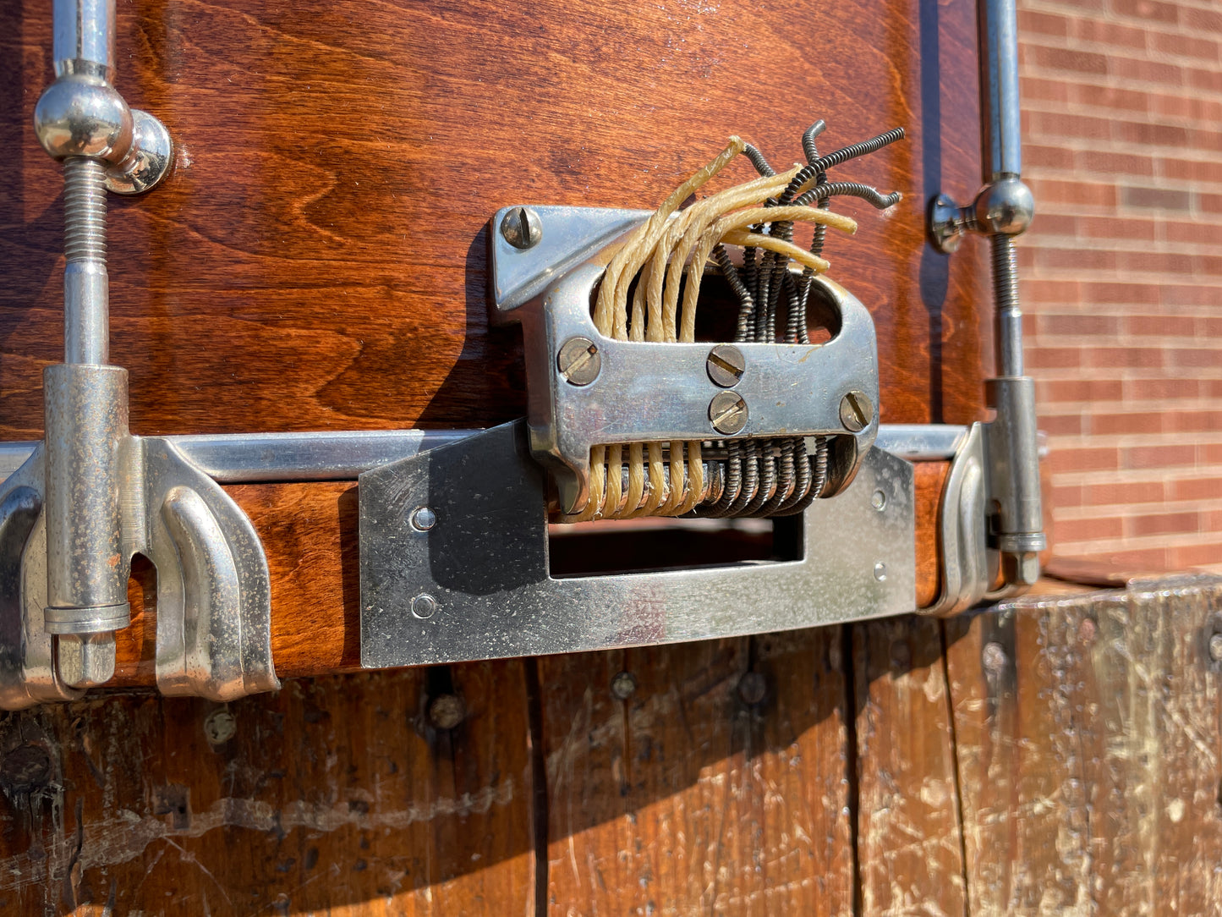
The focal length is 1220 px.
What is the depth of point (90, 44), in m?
0.180
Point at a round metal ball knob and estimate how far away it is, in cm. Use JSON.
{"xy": [83, 118], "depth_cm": 17.6}
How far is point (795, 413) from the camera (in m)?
0.206
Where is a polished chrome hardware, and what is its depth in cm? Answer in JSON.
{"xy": [599, 612], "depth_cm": 20.3}
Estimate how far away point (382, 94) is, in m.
0.199
